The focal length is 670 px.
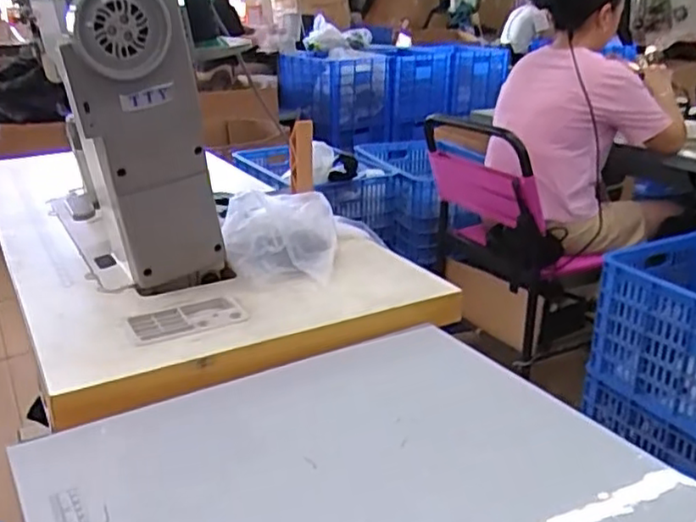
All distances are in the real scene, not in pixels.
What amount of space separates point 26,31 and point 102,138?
17.48 inches

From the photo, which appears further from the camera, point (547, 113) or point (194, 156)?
point (547, 113)

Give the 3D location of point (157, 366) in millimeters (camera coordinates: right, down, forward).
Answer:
(-216, 119, 740)

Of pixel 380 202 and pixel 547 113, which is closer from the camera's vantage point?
pixel 547 113

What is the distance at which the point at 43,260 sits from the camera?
3.358 ft

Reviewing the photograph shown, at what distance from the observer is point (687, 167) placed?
1.995 meters

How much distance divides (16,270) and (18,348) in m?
1.419

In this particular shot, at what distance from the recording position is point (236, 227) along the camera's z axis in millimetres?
1005

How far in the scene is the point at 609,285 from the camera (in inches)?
64.08

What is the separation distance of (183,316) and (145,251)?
14.6cm

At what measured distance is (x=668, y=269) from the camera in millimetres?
1786

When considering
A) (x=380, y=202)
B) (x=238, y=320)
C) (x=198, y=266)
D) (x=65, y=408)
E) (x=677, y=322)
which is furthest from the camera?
(x=380, y=202)

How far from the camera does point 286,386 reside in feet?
2.480

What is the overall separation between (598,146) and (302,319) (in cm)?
140.4

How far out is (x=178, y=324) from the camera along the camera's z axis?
82.6 centimetres

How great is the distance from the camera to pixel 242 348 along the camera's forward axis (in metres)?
0.792

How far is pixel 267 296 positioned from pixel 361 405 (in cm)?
27.0

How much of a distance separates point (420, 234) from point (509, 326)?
0.586m

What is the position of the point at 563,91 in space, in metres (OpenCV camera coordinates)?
(0.582, -0.463, 1.879)

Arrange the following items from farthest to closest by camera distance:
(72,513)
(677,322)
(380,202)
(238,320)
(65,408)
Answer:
(380,202), (677,322), (238,320), (65,408), (72,513)

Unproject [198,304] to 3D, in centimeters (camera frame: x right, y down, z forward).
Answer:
(-20.2, 5.9, 88.6)

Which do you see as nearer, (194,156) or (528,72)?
(194,156)

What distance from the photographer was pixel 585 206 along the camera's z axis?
76.22 inches
